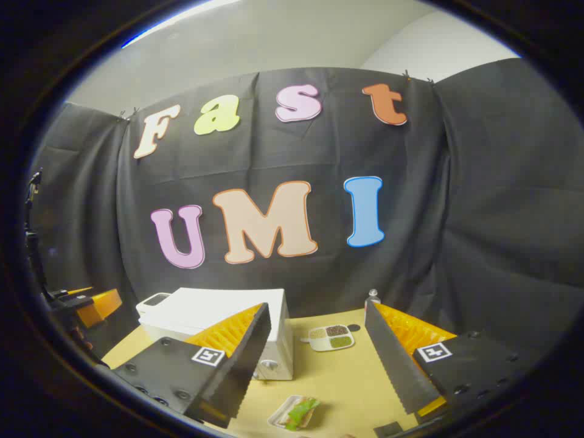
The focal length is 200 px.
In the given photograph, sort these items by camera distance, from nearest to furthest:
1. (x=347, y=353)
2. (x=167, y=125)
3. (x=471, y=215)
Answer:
(x=347, y=353)
(x=471, y=215)
(x=167, y=125)

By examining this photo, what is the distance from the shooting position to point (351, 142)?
686 mm

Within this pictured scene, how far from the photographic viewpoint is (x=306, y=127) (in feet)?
2.263

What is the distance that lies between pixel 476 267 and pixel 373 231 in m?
0.502

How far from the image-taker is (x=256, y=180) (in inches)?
27.53

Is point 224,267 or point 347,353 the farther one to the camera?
point 224,267

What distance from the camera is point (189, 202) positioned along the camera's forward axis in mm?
690

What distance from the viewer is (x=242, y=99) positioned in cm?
67.6

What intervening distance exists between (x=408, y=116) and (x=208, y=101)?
93.0 cm

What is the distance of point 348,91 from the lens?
669mm

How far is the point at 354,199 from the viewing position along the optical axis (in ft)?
2.304

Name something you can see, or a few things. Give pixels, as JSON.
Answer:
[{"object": "wooden table", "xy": [340, 377]}]

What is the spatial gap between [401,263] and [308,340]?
530 millimetres

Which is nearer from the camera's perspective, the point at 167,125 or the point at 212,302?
the point at 212,302

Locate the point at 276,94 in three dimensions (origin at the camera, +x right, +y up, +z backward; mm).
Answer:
(-88, 613, -681)

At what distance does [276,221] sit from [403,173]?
22.49 inches

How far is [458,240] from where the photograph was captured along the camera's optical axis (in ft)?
1.979

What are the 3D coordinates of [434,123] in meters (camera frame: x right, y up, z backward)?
(0.677, 0.549, -0.649)
